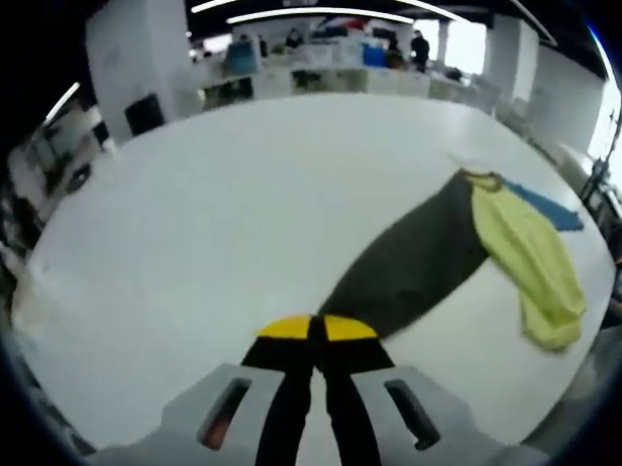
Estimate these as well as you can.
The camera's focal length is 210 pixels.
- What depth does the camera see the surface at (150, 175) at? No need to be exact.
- Roughly 45 centimeters.
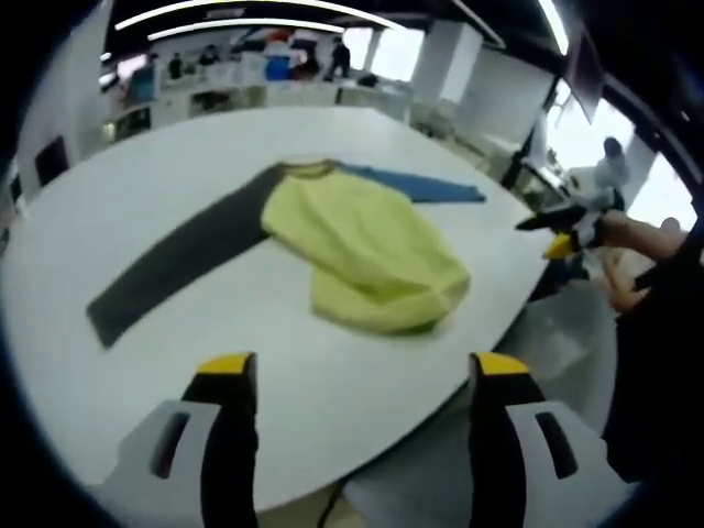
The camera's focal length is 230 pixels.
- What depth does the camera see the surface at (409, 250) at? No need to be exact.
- Roughly 36 centimeters.
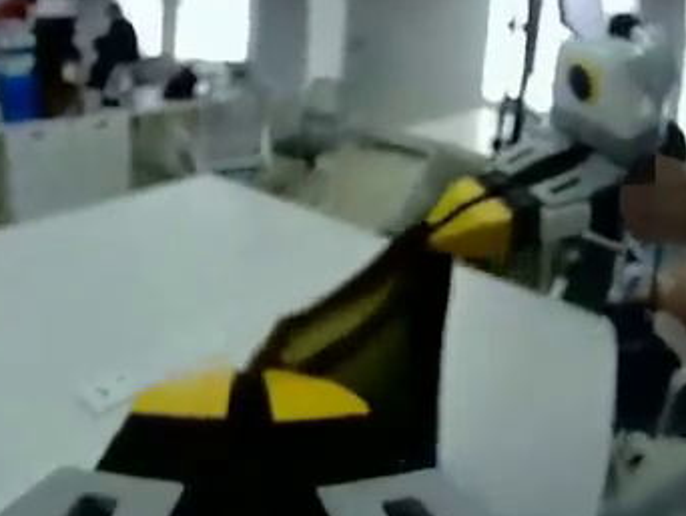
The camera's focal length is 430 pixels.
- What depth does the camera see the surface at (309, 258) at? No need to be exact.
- Roughly 87 centimeters.
